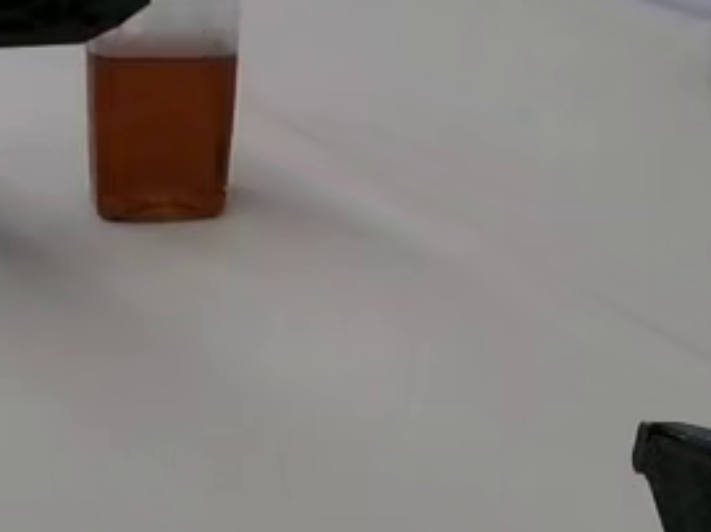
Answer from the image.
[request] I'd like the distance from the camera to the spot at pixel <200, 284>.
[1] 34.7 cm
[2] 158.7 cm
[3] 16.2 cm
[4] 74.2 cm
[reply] 1
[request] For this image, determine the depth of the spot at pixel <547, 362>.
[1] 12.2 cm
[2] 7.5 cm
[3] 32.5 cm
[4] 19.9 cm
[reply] 3
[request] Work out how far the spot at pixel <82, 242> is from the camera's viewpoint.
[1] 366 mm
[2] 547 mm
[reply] 1
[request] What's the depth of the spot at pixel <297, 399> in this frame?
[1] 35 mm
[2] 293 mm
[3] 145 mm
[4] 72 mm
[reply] 2
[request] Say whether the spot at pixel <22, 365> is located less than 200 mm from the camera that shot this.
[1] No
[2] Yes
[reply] 1
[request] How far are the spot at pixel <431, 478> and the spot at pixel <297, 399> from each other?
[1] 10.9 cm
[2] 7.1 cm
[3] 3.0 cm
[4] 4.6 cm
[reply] 4
